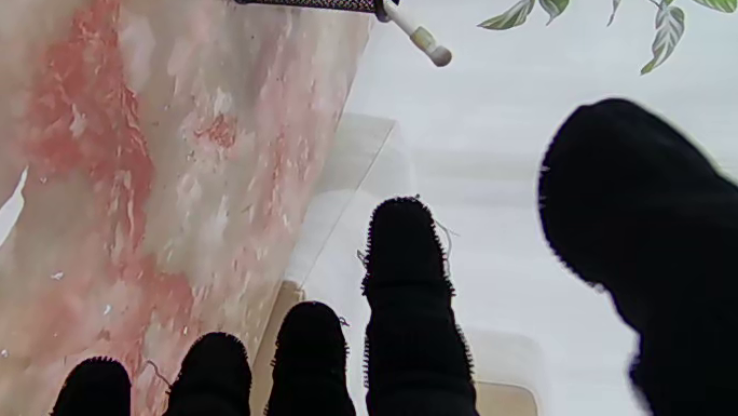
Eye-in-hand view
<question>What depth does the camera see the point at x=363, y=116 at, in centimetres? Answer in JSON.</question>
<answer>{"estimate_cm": 74.1}</answer>
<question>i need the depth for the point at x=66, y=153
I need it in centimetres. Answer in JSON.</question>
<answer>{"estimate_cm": 24.1}</answer>
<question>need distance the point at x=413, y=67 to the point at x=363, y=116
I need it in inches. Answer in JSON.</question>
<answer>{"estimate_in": 4.3}</answer>
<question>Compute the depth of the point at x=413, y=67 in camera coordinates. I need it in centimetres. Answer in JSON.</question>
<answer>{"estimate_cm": 79.0}</answer>
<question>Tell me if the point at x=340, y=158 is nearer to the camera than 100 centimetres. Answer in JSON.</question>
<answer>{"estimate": true}</answer>
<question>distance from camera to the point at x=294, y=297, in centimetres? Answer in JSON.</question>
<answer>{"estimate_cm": 59.9}</answer>
